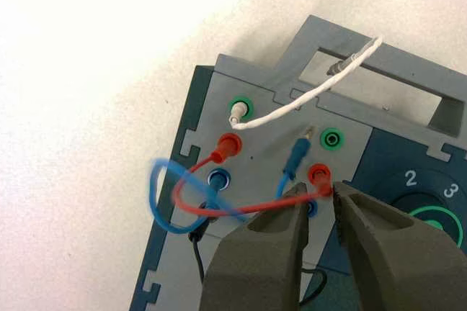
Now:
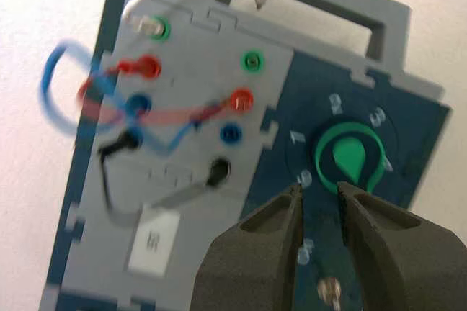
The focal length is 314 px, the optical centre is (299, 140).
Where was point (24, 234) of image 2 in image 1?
[83, 276]
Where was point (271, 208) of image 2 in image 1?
on the gripper
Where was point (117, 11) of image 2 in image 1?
[202, 91]
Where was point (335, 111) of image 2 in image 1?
[410, 187]
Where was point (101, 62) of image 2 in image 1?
[184, 141]
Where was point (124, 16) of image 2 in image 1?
[208, 96]
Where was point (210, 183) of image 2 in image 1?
hidden
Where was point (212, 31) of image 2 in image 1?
[294, 109]
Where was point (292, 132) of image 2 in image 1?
hidden
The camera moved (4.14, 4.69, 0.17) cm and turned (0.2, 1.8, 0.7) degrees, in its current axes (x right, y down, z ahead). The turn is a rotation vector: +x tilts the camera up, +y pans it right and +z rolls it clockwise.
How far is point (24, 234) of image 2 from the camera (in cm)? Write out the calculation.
In image 1: (83, 276)
Lens distortion: small
With the camera's turn undone = (83, 276) rotated by (-0.2, -1.8, -0.7) degrees = (70, 283)
Shift in y = 283 - 234 = 49 px
Pixels from centre = 283 - 140 = 143 px
Depth = (focal length * move down - pixels from centre * move ahead) / shift = (314 * 4.69 - 143 * 0.17) / 49 = (1472.66 - 24.31) / 49 = 1448.35 / 49 = 29.6 cm
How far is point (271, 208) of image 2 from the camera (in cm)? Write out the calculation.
In image 1: it moves with the camera, so can't triangulate
Estimated depth ~ 10.6 cm
